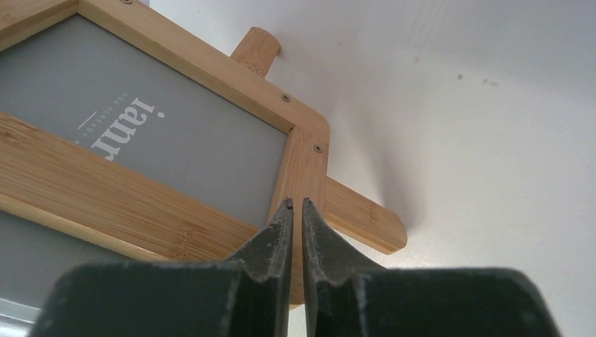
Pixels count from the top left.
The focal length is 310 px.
Q1. Which one is less deep in the scene, the shelf at 140,207 or the point at 263,157? Answer in a sentence.
A1. Checking the shelf at 140,207 against the point at 263,157, the one with less depth is the shelf at 140,207.

Q2. Which sits closer to the camera, the point at 110,189 or the point at 299,237, in this frame? Answer in a sentence.
A2. Between the point at 299,237 and the point at 110,189, the nearer to the camera turns out to be the point at 110,189.

Q3. Depth to the point at 541,15, please. In centimeters, please. Answer in a sentence.
A3. The camera sees the point at 541,15 at a depth of 14.5 cm.

Q4. How far into the scene is the point at 298,180, counting from the camera? In centimeters, please. Answer in a sentence.
A4. Seen from the camera, the point at 298,180 lies at a depth of 17.7 cm.

Q5. How far off is the point at 138,182 from whoever took this picture? In centimeters, please. Answer in a sentence.
A5. From the viewpoint of this photo, the point at 138,182 is 12.9 cm away.

Q6. Camera-to-point at 222,137 range? In centimeters, please. Answer in a sentence.
A6. Measured from the camera, the point at 222,137 is 17.5 cm away.

